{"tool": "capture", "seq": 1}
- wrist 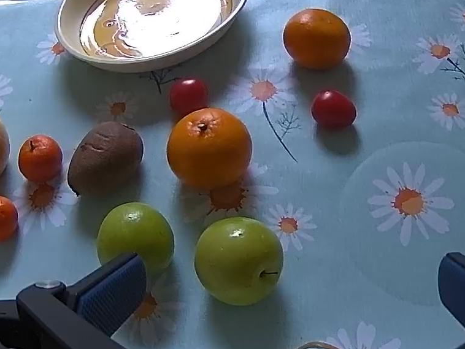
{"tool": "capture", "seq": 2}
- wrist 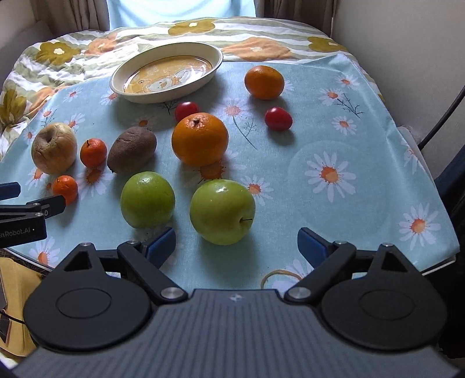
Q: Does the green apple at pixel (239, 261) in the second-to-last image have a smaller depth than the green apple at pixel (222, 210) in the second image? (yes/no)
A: No
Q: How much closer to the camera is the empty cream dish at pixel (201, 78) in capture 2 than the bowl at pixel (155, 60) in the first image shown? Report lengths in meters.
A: 0.091
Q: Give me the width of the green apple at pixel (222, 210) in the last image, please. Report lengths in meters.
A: 0.052
